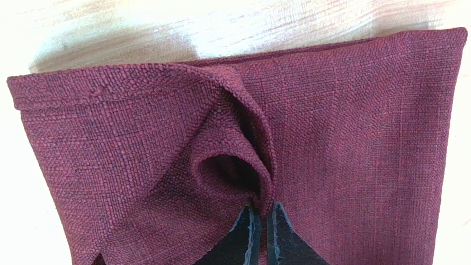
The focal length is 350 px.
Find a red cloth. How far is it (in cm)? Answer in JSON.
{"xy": [307, 128], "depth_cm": 13.9}
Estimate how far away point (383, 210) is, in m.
0.171
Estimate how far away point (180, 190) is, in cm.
13.1
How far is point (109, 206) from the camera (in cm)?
11.5
